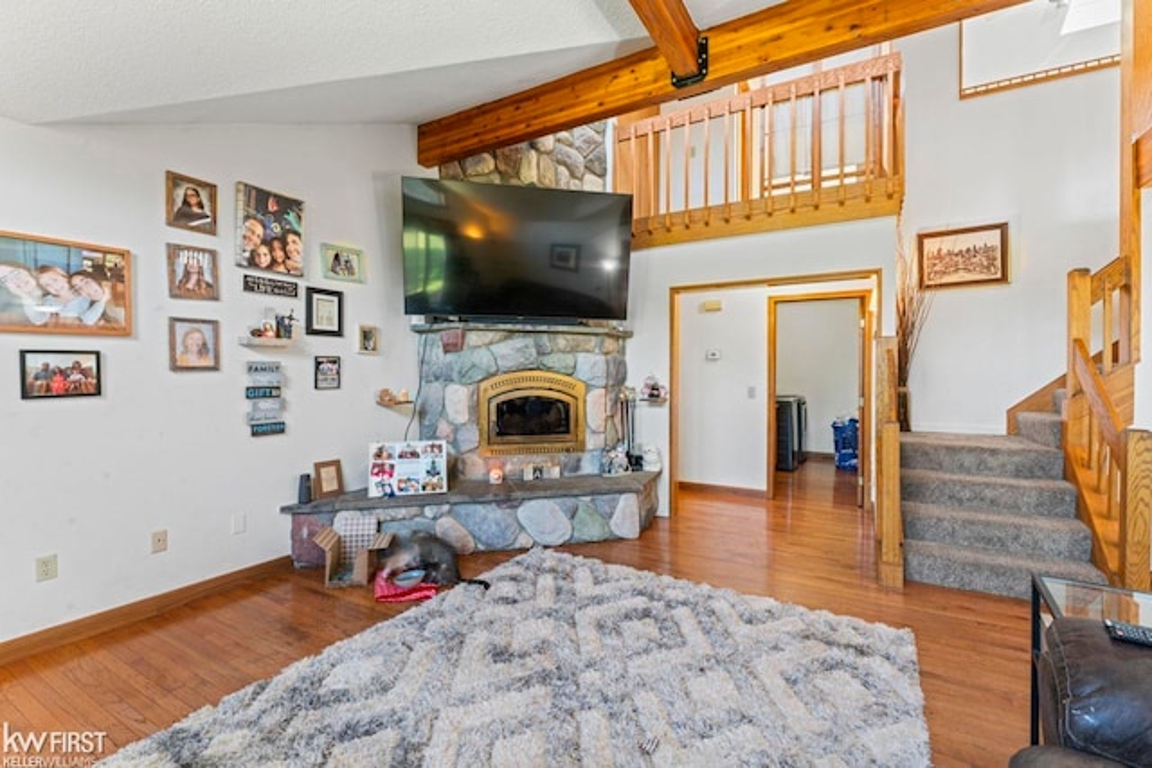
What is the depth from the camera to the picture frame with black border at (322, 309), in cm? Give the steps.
Edges: (324, 288), (324, 336)
Real size across the line of sight ≈ 30.1 cm
Size in pixels = 336 − 288 = 48 px
Focal length ≈ 510 px
Distance from the camera = focal length × real size / size in pixels = 510 × 30.1 / 48 = 319.8 cm
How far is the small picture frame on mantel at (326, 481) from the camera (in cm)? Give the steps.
Edges: (328, 460), (328, 496)
Real size across the line of sight ≈ 23.3 cm
Size in pixels = 496 − 460 = 36 px
Distance from the camera = focal length × real size / size in pixels = 510 × 23.3 / 36 = 330.1 cm
